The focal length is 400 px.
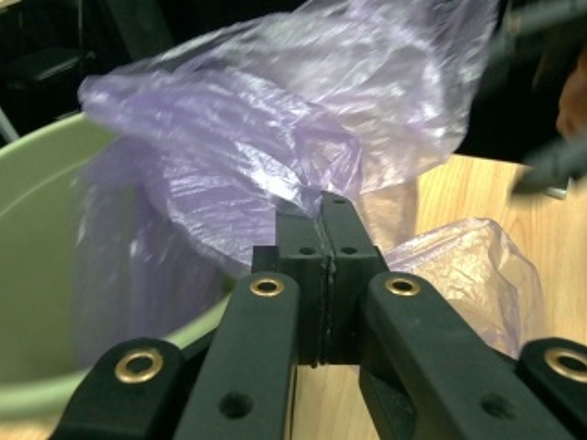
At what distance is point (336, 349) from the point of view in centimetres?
9.0

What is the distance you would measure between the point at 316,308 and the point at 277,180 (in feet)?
0.162

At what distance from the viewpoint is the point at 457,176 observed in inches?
18.99

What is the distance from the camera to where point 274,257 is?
9.8cm

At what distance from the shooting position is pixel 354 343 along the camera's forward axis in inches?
3.53

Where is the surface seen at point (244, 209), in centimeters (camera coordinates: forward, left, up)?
(12.6, 1.5, 0.3)

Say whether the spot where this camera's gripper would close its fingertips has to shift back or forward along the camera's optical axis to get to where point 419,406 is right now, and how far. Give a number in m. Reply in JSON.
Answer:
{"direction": "back", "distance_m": 0.054}

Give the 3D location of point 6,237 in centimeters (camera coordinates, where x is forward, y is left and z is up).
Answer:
(24.6, 18.4, -1.1)

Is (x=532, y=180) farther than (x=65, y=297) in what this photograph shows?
No

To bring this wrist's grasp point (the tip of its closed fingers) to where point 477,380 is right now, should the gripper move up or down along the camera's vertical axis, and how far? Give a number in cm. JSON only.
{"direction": "down", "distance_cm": 2.0}

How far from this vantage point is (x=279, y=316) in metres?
0.067

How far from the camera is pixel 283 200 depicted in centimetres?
11.9

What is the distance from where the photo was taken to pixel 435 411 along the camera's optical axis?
53mm

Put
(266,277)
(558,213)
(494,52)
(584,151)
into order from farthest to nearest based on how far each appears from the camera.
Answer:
(558,213)
(494,52)
(584,151)
(266,277)

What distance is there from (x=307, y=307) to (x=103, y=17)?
7.013 feet

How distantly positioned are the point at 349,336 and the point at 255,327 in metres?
0.033

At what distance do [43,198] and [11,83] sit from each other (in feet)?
5.956

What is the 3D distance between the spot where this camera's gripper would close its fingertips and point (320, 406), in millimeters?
237

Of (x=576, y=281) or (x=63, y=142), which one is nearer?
(x=63, y=142)

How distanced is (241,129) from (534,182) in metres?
0.121

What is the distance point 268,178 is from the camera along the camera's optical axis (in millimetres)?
125

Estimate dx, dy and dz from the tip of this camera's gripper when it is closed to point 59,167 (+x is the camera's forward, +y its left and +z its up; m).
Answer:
(0.160, 0.169, 0.039)

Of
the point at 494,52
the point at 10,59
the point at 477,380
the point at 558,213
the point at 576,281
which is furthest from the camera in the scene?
the point at 10,59

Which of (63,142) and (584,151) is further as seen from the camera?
(63,142)

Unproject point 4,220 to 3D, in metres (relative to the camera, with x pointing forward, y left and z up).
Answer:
(0.246, 0.185, -0.001)

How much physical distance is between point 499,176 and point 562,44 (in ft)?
0.993

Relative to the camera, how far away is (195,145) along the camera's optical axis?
0.449 feet
